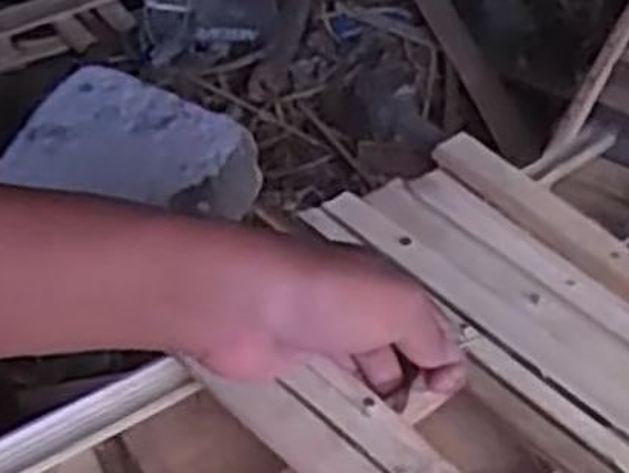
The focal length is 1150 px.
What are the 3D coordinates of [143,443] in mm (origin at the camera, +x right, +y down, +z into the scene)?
(-84, 101, 563)

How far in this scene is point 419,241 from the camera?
62.3cm

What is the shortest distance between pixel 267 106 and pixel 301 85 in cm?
6.9

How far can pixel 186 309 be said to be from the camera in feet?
1.467

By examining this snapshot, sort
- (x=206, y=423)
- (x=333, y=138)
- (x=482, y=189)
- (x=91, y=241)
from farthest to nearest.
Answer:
(x=333, y=138), (x=482, y=189), (x=206, y=423), (x=91, y=241)

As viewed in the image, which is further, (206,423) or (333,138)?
(333,138)

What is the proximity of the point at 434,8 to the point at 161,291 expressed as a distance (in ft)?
2.951

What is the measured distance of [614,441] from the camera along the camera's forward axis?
1.747 ft

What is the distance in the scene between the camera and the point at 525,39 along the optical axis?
1260mm

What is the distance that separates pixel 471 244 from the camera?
2.058 feet

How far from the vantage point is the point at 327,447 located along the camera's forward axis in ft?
1.723

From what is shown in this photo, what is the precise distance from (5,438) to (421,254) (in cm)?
23.7

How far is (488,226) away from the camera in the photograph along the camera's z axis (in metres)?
0.639

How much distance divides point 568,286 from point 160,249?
0.858 ft

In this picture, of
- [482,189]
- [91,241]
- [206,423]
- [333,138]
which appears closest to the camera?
[91,241]

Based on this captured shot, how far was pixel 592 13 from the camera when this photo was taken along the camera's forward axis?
1.244 meters

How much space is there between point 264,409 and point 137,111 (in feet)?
1.678

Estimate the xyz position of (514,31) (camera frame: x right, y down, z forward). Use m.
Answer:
(0.220, -0.225, 1.261)

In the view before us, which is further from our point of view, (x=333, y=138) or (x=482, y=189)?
(x=333, y=138)

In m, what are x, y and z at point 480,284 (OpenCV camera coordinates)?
(0.088, 0.025, 0.609)

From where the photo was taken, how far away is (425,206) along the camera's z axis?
64.0cm

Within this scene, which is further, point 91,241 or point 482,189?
point 482,189

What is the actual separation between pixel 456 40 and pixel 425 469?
81.0 centimetres
